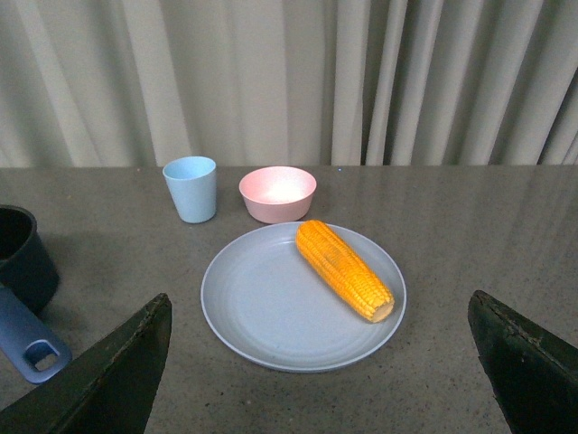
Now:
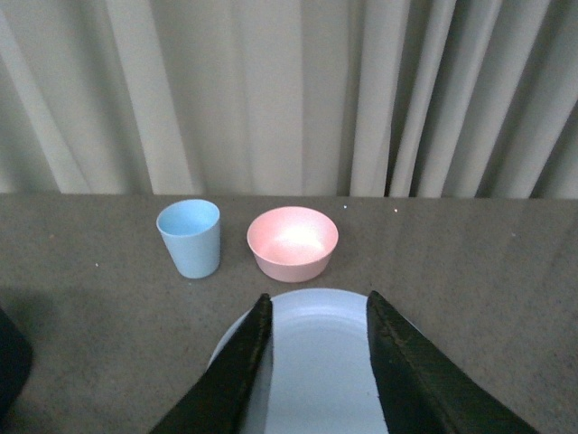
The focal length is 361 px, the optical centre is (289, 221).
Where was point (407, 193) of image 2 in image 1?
[381, 161]
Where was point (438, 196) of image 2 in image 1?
[408, 164]
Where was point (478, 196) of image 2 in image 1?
[444, 165]
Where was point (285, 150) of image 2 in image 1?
[272, 122]
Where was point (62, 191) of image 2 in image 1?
[76, 163]
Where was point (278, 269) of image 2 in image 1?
[264, 209]
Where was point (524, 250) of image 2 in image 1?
[478, 201]
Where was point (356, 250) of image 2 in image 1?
[333, 203]
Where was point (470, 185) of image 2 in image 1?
[435, 154]
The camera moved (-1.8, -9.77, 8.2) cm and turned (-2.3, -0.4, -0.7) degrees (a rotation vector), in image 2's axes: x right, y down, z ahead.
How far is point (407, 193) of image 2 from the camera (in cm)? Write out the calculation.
Same point in image 1: (381, 161)
Lens distortion: small
Without the rotation = (381, 161) rotated by (2.3, 0.4, 0.7) degrees = (385, 147)
Disparity in y = 147 − 193 = -46 px
Pixels from centre = 147 − 221 = -74 px
Depth = (focal length × move down − pixels from centre × move ahead) ÷ disparity = (361 × (-9.77) − (-74) × 8.2) ÷ (-46) = (-3526.97 − (-606.8)) ÷ (-46) = -2920.17 ÷ (-46) = 63.5 cm
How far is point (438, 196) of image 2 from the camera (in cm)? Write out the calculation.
Same point in image 1: (408, 164)
Lens distortion: small
Without the rotation = (408, 164) rotated by (2.3, 0.4, 0.7) degrees = (412, 150)
Disparity in y = 150 − 196 = -46 px
Pixels from centre = 150 − 221 = -71 px
Depth = (focal length × move down − pixels from centre × move ahead) ÷ disparity = (361 × (-9.77) − (-71) × 8.2) ÷ (-46) = (-3526.97 − (-582.2)) ÷ (-46) = -2944.77 ÷ (-46) = 64.0 cm
